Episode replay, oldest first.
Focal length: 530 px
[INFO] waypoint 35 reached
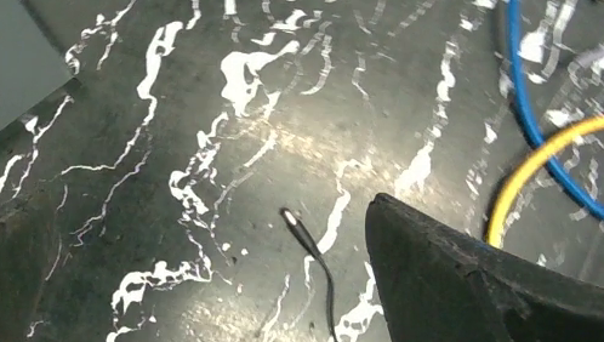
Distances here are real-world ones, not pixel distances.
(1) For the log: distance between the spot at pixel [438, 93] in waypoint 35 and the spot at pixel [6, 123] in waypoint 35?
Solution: 26.4 cm
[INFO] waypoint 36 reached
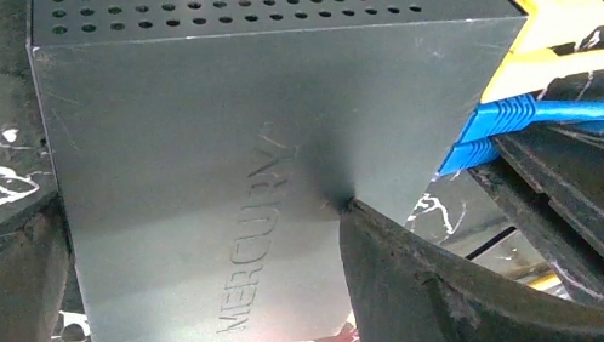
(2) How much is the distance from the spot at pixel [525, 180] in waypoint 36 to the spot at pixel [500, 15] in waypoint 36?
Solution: 7.2 cm
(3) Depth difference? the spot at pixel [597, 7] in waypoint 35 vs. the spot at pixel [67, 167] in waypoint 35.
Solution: 6.0 cm
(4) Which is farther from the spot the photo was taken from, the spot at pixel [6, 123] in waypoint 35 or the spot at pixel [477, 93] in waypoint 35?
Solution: the spot at pixel [477, 93] in waypoint 35
